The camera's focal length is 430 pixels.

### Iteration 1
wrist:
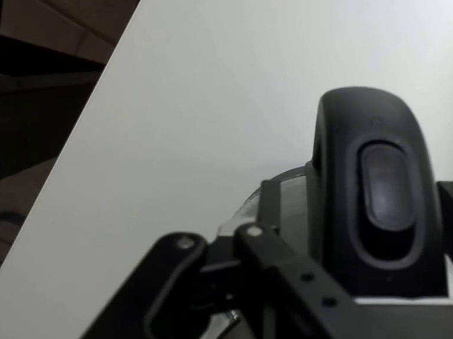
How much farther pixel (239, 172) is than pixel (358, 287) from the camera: 20.7 cm.
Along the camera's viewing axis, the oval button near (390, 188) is 13.8 cm out.
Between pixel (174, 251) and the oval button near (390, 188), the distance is 7.4 cm.
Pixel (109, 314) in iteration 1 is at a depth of 9.4 cm.

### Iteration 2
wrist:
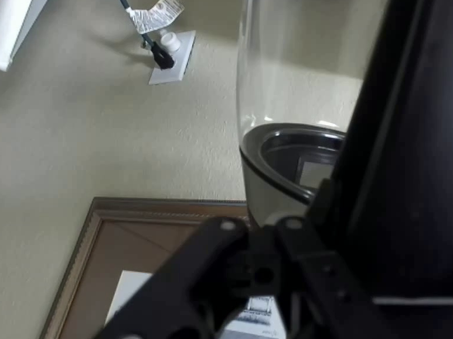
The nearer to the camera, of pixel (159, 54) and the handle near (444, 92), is the handle near (444, 92).
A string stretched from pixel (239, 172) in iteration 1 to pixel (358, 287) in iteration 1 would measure 21.2 cm.
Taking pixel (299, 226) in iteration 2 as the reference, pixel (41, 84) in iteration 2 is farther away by 81.9 cm.
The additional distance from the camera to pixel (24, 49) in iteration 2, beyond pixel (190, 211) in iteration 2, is 44.6 cm.
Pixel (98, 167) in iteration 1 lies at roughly 35.3 cm from the camera.
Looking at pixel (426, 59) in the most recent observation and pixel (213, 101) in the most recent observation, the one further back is pixel (213, 101) in the most recent observation.
